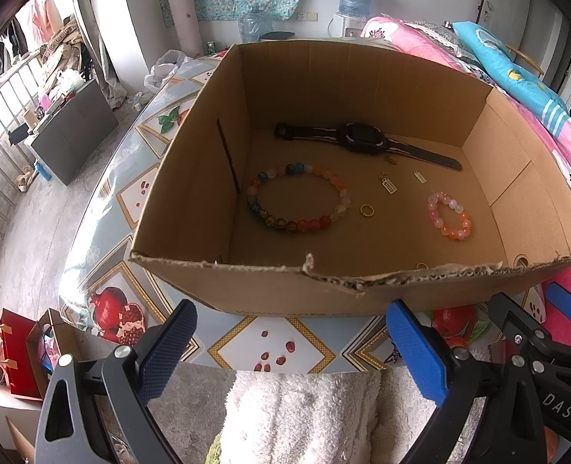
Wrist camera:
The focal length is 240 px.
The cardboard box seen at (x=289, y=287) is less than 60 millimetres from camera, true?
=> No
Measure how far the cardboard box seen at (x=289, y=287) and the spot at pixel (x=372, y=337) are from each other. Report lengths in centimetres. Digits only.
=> 11.8
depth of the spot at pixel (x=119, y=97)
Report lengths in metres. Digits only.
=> 1.354
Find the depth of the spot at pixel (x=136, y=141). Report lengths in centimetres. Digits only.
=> 28.8
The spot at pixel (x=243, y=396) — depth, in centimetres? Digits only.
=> 17.2
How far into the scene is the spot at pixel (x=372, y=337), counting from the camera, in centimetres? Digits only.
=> 16.0
